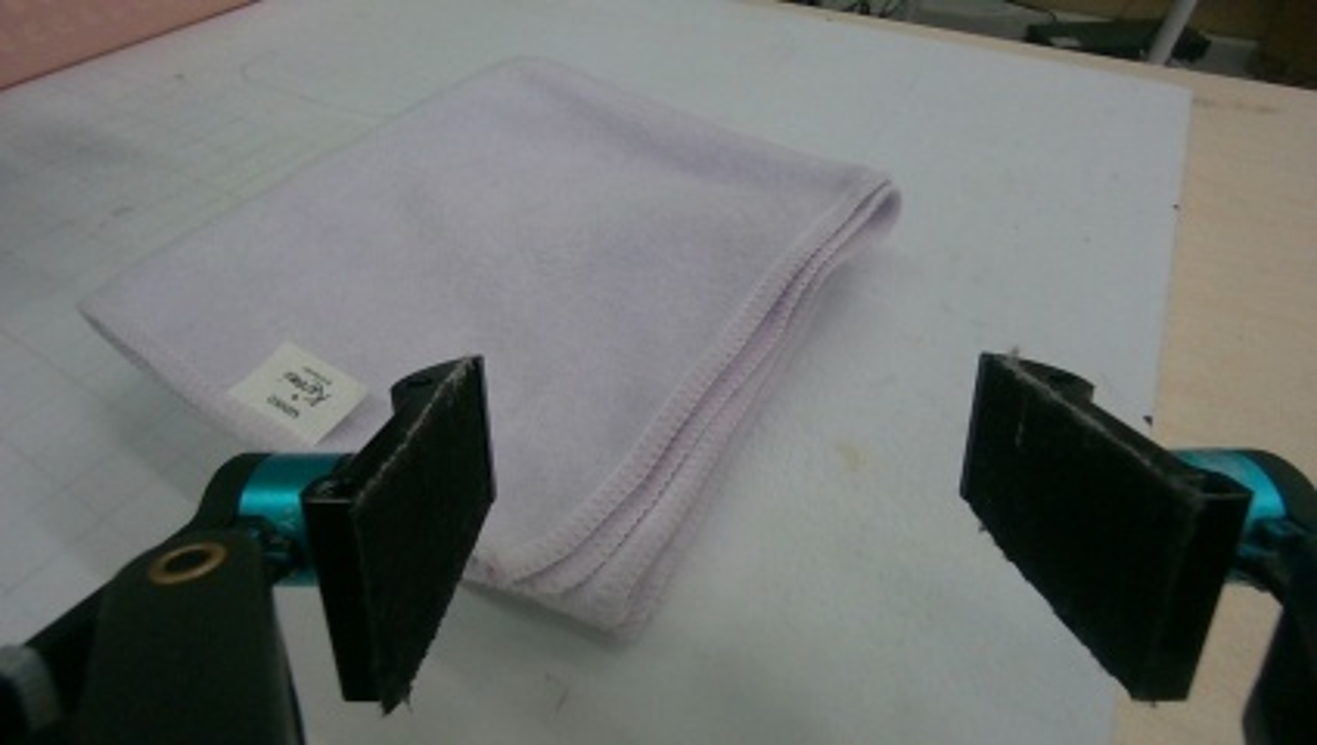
**Question:** Where in the image can you see a small white label? Answer can't see it if you can't see it.
**Answer:** 293,386

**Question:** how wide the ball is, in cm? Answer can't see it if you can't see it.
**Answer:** can't see it

